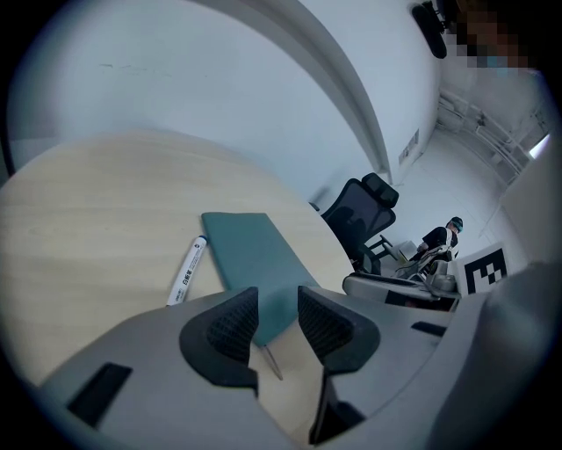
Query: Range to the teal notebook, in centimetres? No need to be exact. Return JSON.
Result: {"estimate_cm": 22}
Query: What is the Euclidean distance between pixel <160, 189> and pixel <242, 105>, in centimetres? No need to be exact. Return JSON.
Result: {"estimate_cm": 70}
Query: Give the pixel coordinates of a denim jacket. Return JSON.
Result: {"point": null}
